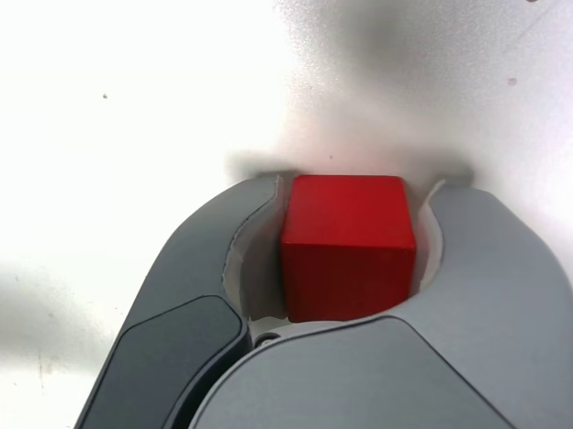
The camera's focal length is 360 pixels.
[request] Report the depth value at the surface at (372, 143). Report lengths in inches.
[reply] 5.0 inches
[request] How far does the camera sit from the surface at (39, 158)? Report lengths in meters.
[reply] 0.152 meters
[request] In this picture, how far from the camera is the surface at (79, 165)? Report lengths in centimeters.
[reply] 15.2 centimeters
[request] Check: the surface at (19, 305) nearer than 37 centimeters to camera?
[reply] Yes
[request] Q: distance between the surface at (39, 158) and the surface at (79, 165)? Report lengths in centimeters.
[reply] 1.8 centimeters
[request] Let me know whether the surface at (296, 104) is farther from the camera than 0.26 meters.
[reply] No
